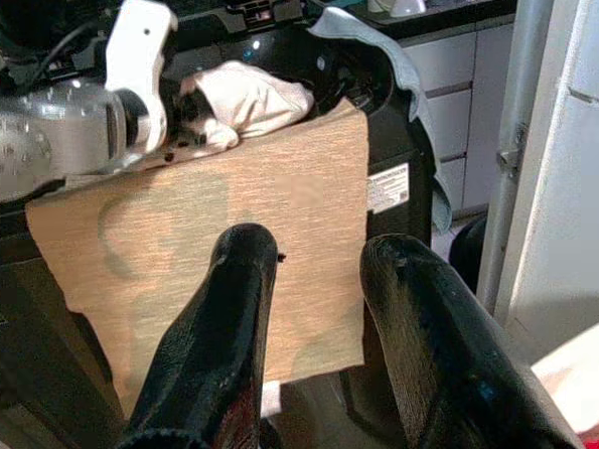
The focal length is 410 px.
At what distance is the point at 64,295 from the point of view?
44.4cm

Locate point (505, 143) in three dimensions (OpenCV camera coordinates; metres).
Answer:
(0.220, -0.086, 0.435)

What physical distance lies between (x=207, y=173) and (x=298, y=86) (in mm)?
149

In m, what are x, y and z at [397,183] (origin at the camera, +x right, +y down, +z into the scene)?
(0.119, -0.050, 0.502)

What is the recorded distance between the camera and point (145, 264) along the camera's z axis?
0.432 metres

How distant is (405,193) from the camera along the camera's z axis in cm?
51.3

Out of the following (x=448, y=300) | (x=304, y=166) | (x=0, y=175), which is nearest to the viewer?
(x=448, y=300)

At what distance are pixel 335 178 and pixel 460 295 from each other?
37.0cm

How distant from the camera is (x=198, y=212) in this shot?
16.46 inches

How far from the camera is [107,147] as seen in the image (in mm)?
265

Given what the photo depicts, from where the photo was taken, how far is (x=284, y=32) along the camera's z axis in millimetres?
702

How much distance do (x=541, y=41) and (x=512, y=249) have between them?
0.713 ft

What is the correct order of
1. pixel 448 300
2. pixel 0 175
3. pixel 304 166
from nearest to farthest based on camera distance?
pixel 448 300 < pixel 0 175 < pixel 304 166

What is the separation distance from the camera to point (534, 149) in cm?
39.3

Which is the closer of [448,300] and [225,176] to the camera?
[448,300]

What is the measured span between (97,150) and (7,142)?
52mm

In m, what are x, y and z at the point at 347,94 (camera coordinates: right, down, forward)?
(0.060, -0.164, 0.510)

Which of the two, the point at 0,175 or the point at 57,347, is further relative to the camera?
the point at 57,347

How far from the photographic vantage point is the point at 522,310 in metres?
0.485

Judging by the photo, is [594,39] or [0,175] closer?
[0,175]

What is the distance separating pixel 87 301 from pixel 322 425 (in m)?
0.543

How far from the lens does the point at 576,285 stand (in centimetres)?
38.3
